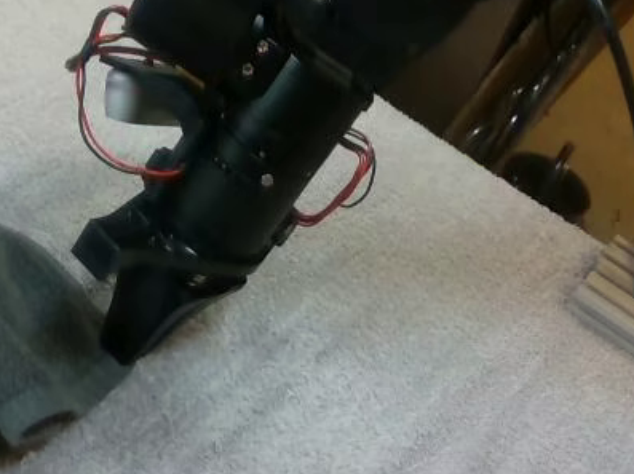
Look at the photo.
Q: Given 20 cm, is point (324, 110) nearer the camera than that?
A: Nope
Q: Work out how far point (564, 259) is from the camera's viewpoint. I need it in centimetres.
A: About 58.9 cm
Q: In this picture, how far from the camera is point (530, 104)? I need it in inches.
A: About 45.4 in
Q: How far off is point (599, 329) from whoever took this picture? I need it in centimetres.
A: About 55.3 cm
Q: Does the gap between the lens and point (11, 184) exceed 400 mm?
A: Yep
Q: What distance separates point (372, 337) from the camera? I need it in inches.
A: About 19.5 in
